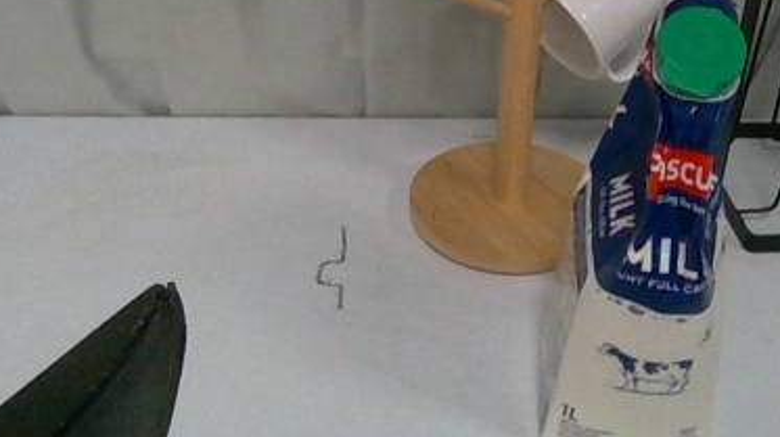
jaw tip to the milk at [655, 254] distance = 0.204 m
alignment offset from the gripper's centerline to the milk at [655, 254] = 0.069 m to the right, 0.118 m down
